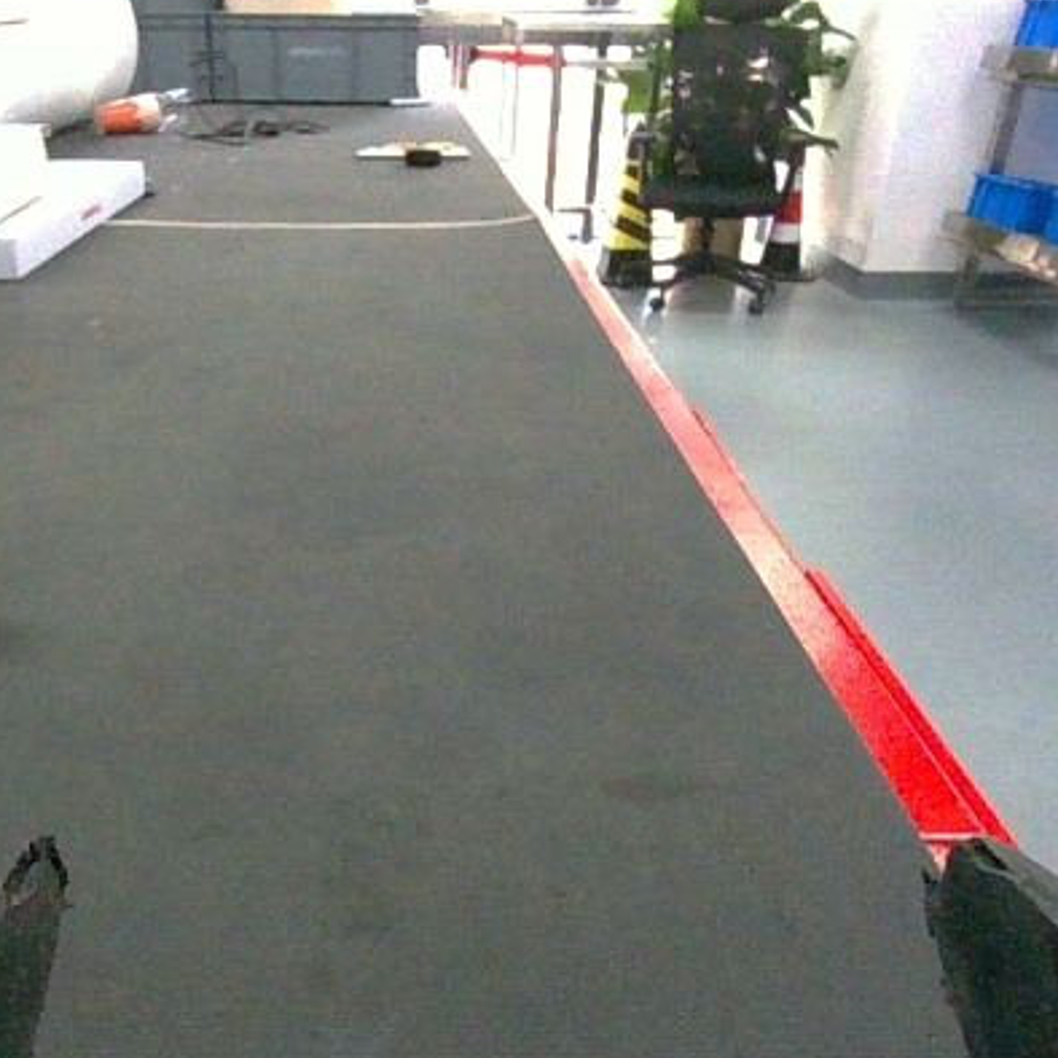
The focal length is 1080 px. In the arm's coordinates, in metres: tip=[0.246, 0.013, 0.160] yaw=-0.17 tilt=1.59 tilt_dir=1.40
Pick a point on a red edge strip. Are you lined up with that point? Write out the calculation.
Red edge strip: pixel (938, 790)
Spot straight below the gripper: below the image
Gap right in the image ≈ 0.220 m
Gap up in the image ≈ 0.287 m
Image right, in the arm's axes = (cos(yaw), sin(yaw)) = (cos(-0.17), sin(-0.17)) = (0.986, -0.169)
Image up, in the arm's axes = (-sin(yaw), cos(yaw)) = (0.169, 0.986)
Move = gap right · image right + gap up · image up = 0.220 · (0.986, -0.169) + 0.287 · (0.169, 0.986) = (0.265, 0.246) m
New position = tip + move = (0.246, 0.013) + (0.265, 0.246) = (0.511, 0.259) m
Length of the move = √(0.265² + 0.246²) = 0.362 m
Lined up (within 0.02 m)? 0.362 ≥ 0.02, so no
